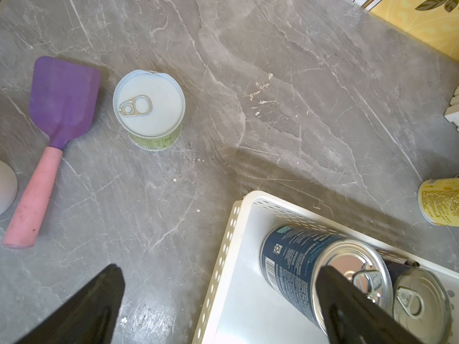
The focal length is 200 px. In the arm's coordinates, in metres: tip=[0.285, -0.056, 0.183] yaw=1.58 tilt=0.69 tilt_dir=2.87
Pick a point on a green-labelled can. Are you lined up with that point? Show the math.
Green-labelled can: pixel (148, 109)
Where the gripper would land, going straight down: (185, 229)
Error right in the picture ≈ -0.049 m
Error up in the picture ≈ 0.126 m
Picture right, in the arm's axes = (cos(yaw), sin(yaw)) = (cos(1.58), sin(1.58)) = (-0.009, 1.000)
Picture up, in the arm's axes = (-sin(yaw), cos(yaw)) = (-1.000, -0.009)
Move = error right × picture right + error up × picture up = -0.049 × (-0.009, 1.000) + 0.126 × (-1.000, -0.009) = (-0.126, -0.050) m
New position = tip + move = (0.285, -0.056) + (-0.126, -0.050) = (0.159, -0.106) m
Length of the move = √((-0.126)² + (-0.050)²) = 0.136 m
Lined up (within 0.02 m)? 0.136 ≥ 0.02, so no
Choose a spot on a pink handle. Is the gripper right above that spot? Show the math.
Pink handle: pixel (37, 194)
Where the gripper would land, going straight down: (185, 229)
Error right in the picture ≈ -0.161 m
Error up in the picture ≈ 0.040 m
Picture right, in the arm's axes = (cos(yaw), sin(yaw)) = (cos(1.58), sin(1.58)) = (-0.009, 1.000)
Picture up, in the arm's axes = (-sin(yaw), cos(yaw)) = (-1.000, -0.009)
Move = error right × picture right + error up × picture up = -0.161 × (-0.009, 1.000) + 0.040 × (-1.000, -0.009) = (-0.039, -0.161) m
New position = tip + move = (0.285, -0.056) + (-0.039, -0.161) = (0.246, -0.217) m
Length of the move = √((-0.039)² + (-0.161)²) = 0.166 m
Lined up (within 0.02 m)? 0.166 ≥ 0.02, so no
